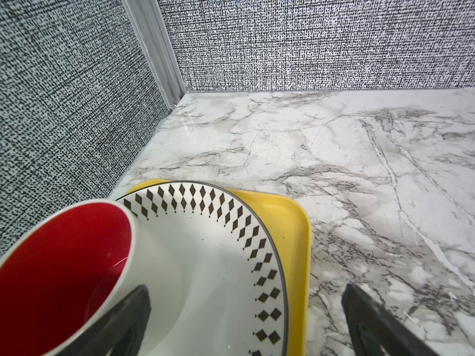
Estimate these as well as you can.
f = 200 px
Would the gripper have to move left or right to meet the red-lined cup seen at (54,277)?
left
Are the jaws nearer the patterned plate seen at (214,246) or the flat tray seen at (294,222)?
the patterned plate
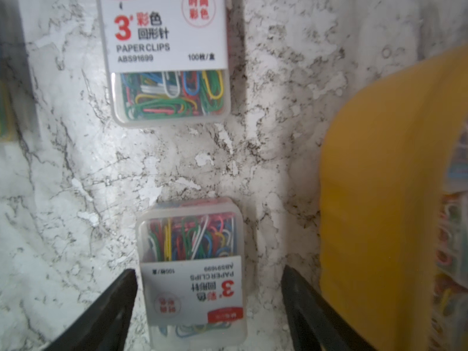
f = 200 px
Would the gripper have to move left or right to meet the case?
left
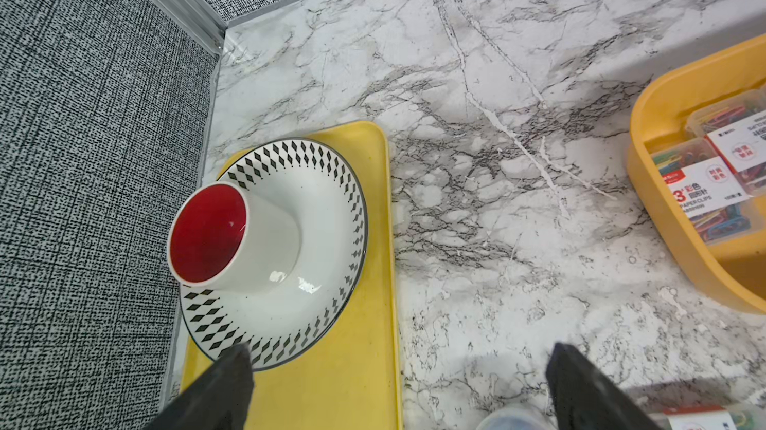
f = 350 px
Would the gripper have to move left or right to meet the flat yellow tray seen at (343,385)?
left
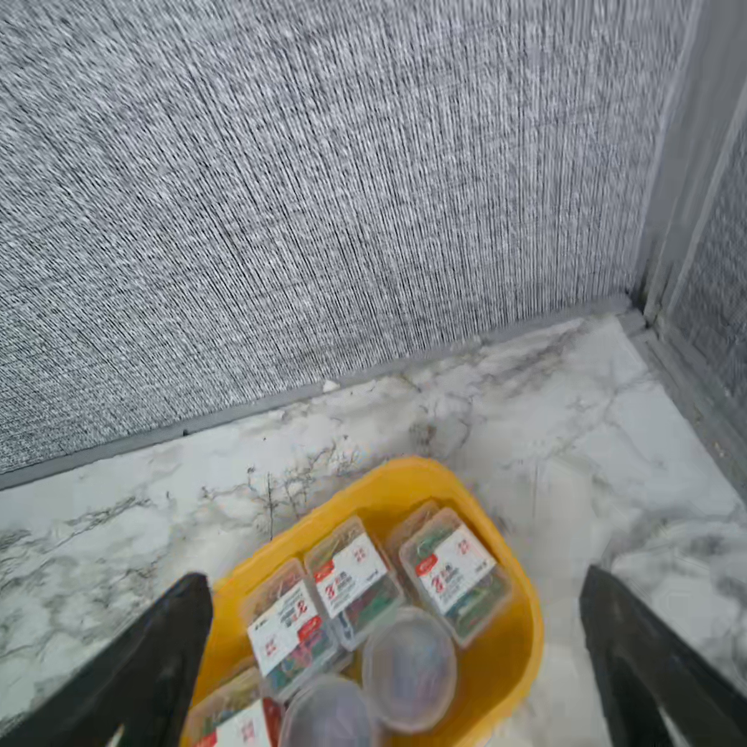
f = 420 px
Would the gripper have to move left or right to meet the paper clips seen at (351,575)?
left
